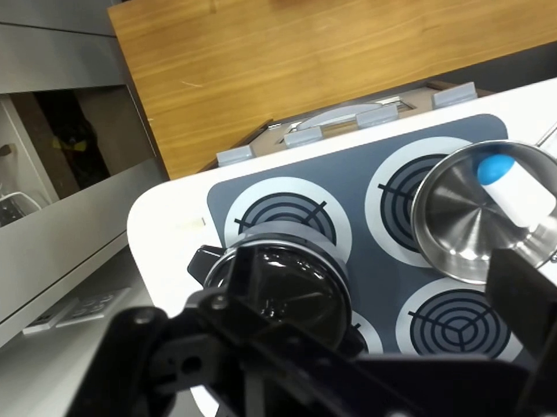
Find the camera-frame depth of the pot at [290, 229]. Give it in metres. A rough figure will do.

~0.35 m.

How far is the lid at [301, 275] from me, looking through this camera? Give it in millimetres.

~322 mm.

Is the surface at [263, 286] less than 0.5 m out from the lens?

Yep.

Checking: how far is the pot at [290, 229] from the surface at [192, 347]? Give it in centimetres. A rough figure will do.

~24 cm.

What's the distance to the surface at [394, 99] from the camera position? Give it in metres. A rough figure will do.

~0.71 m.

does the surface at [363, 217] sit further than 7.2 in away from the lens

Yep.

